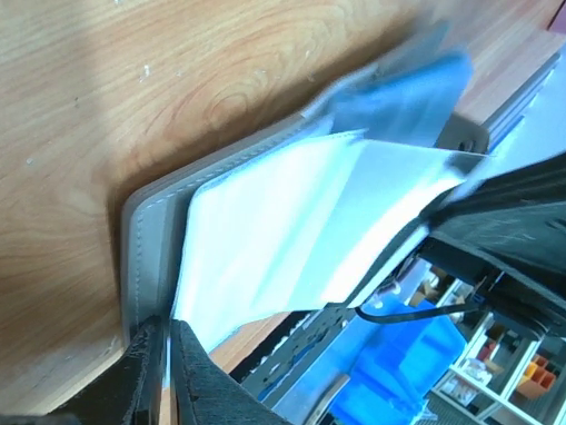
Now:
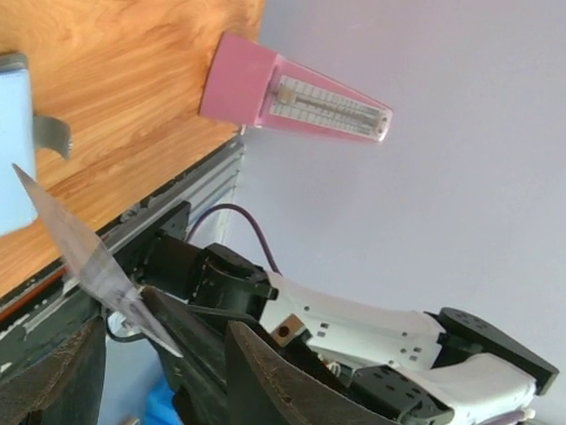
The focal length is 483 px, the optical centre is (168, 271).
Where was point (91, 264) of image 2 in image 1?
moved
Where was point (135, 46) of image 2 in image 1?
out of view
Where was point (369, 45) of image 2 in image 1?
out of view
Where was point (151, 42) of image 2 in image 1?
out of view
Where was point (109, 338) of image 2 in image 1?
[358, 318]
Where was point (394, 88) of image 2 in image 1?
out of view
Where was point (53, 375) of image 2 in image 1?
on the gripper
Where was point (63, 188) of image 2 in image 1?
hidden
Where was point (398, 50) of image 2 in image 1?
out of view
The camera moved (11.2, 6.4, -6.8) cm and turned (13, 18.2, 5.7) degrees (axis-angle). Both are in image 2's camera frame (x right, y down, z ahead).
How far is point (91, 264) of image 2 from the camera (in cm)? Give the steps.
Match in image 1: it moved, so can't triangulate
Estimated depth ≈ 16.4 cm
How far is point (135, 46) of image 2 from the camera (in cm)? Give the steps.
Match in image 1: out of view, so can't triangulate
Estimated depth ≈ 38.3 cm
